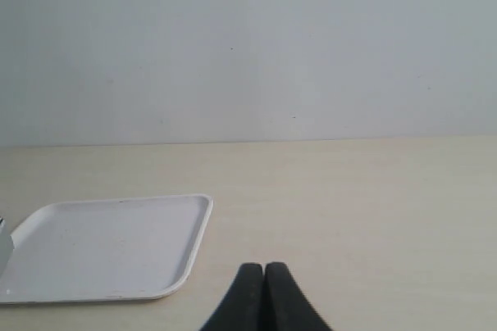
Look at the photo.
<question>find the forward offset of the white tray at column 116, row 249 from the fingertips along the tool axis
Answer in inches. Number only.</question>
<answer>12.6</answer>
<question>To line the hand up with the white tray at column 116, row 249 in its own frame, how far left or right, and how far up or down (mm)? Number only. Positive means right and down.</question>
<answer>-169, 169</answer>
